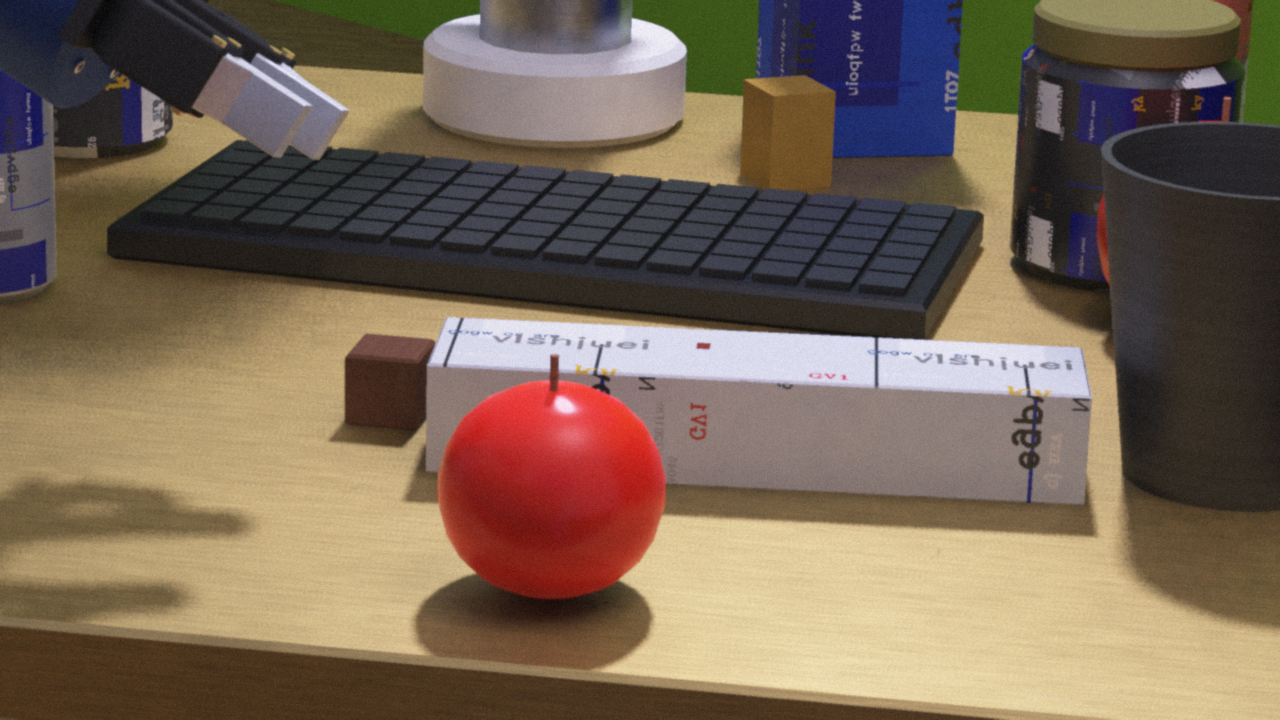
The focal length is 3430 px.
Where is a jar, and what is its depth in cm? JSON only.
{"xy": [1102, 96], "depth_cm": 121.8}
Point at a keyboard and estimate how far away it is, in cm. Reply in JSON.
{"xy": [562, 238], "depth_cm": 123.1}
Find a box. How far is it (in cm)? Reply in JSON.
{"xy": [800, 405], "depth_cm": 102.9}
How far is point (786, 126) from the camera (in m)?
1.358
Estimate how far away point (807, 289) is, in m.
1.190
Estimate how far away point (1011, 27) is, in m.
4.280
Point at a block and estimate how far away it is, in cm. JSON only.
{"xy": [787, 132], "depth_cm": 135.9}
